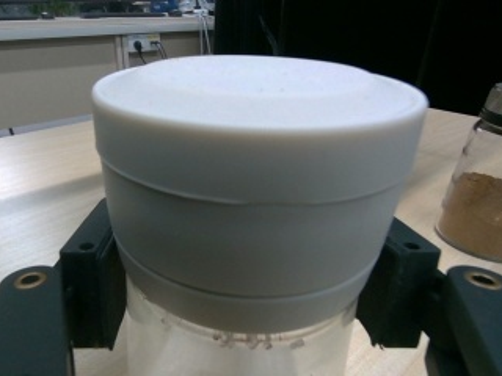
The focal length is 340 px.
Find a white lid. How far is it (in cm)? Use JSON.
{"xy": [254, 157], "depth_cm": 4.3}
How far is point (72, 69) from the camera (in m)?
1.517
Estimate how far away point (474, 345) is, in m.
0.052
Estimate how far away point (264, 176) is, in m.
0.044
